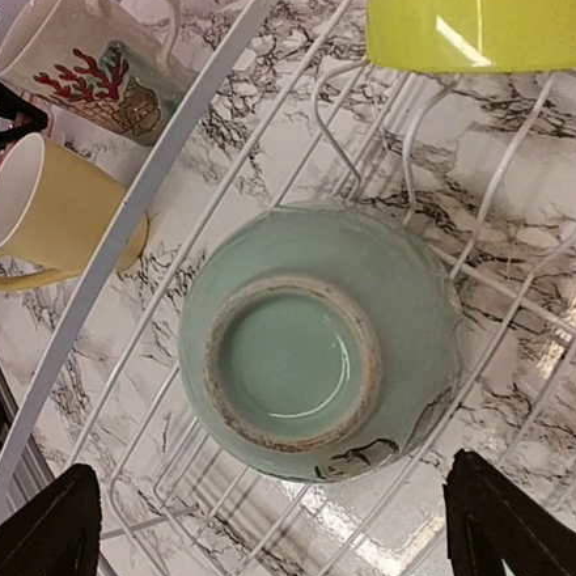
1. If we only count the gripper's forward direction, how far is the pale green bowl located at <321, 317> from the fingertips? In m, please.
about 0.045 meters
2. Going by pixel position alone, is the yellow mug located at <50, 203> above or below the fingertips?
above
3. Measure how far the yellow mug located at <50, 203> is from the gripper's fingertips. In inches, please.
about 8.4 inches
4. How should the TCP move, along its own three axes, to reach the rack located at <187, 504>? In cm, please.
4.7 centimeters left, 14.9 centimeters down and 9.3 centimeters forward
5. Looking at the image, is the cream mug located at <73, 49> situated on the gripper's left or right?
left
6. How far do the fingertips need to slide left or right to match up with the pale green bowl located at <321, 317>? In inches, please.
0.6 inches right
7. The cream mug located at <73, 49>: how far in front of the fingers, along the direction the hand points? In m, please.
about 0.216 meters
